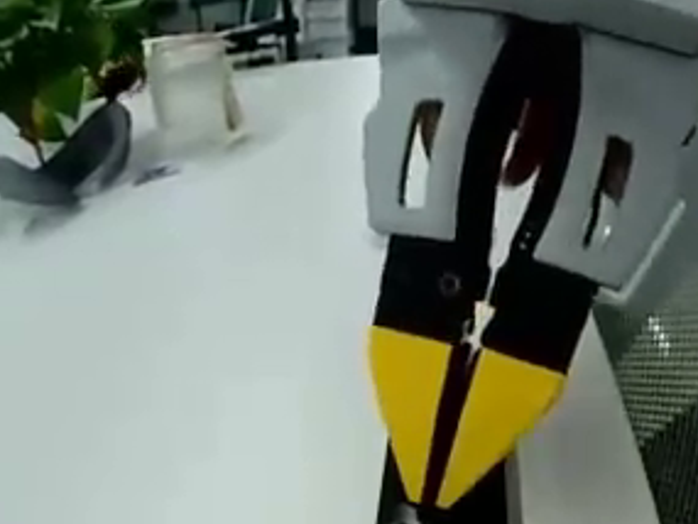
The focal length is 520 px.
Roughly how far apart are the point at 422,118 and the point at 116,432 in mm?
172

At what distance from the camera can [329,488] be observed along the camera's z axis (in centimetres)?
16.0

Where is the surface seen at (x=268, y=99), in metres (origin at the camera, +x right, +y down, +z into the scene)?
(-0.147, -0.289, 0.874)

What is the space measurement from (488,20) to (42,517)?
21.9 centimetres

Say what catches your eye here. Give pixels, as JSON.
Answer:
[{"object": "green potted plant", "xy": [25, 52]}]

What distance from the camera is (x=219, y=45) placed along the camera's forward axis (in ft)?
1.763

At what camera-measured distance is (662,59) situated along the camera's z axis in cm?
9.7

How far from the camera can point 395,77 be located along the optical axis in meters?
0.121

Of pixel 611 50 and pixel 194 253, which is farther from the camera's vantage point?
pixel 194 253

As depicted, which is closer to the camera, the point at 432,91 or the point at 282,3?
the point at 432,91

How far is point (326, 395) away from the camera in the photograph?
201 millimetres

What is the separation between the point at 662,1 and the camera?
81 millimetres

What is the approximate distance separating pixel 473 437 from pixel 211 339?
0.542ft

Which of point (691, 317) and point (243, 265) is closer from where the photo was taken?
point (691, 317)

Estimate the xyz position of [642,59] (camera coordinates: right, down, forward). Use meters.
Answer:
(0.063, -0.051, 0.099)

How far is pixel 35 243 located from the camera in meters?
0.433

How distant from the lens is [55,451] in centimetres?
19.1
